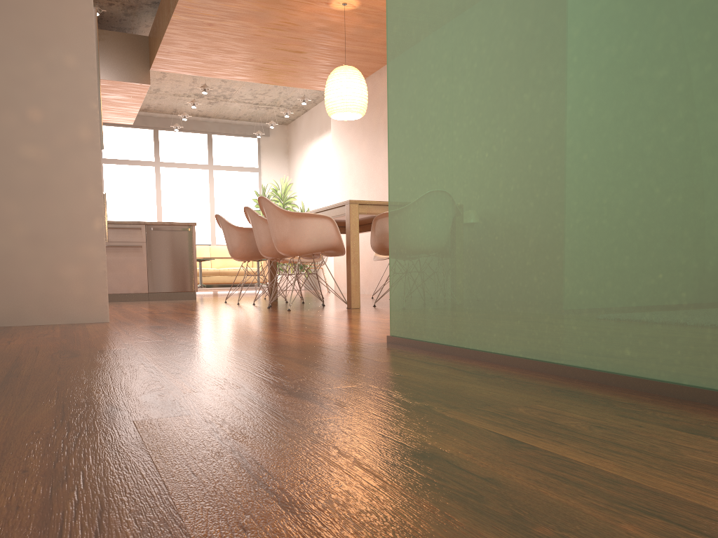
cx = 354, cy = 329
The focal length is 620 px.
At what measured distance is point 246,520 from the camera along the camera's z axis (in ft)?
2.06

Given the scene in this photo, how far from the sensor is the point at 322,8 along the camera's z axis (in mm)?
5897

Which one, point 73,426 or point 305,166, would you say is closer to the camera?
point 73,426

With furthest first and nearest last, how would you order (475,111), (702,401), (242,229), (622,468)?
(242,229) → (475,111) → (702,401) → (622,468)

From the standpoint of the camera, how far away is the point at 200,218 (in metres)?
12.3

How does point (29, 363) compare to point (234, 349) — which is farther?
point (234, 349)

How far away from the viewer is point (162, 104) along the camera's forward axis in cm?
1120

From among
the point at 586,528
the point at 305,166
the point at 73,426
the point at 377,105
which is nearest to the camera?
the point at 586,528

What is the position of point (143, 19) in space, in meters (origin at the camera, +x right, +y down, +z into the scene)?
(-2.57, -3.77, 7.53)

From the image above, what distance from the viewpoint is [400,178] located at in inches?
84.2

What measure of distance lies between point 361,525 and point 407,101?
1754 mm

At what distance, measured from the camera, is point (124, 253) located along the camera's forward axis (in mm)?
6905

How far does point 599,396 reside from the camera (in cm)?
123

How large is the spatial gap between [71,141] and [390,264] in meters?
2.27

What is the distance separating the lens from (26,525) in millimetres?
626

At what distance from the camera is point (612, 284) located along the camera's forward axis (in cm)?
134

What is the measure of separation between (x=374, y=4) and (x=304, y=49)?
4.41 ft

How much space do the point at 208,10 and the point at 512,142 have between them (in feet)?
17.4

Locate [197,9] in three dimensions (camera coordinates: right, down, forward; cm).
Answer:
(-149, -303, 587)

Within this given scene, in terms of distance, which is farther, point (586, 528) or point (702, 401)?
point (702, 401)

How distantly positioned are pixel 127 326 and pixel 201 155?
966 cm

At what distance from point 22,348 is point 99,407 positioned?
130 centimetres

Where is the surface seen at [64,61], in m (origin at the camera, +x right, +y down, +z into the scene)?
(-1.61, -1.48, 3.43)
